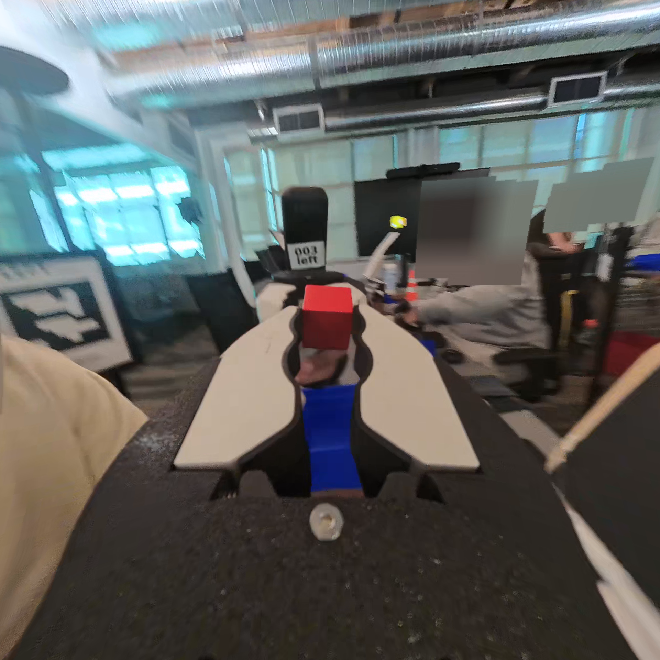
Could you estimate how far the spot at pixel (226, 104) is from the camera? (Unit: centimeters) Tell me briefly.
The z-distance from the camera to the spot at pixel (226, 104) is 412.4 centimeters.
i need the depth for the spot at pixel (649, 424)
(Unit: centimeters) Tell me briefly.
Seen from the camera, the spot at pixel (649, 424) lies at a depth of 26.3 centimeters.
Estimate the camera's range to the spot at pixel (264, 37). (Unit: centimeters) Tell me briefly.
In this image, the depth of the spot at pixel (264, 37) is roughly 297.9 centimeters.
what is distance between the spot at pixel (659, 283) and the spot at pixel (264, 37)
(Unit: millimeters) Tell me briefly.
Between the spot at pixel (659, 283) and the spot at pixel (264, 37), the distance is 4211 millimeters.
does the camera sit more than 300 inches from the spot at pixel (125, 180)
no
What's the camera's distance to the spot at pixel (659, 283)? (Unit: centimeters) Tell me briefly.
Measured from the camera, the spot at pixel (659, 283) is 185.2 centimeters away.
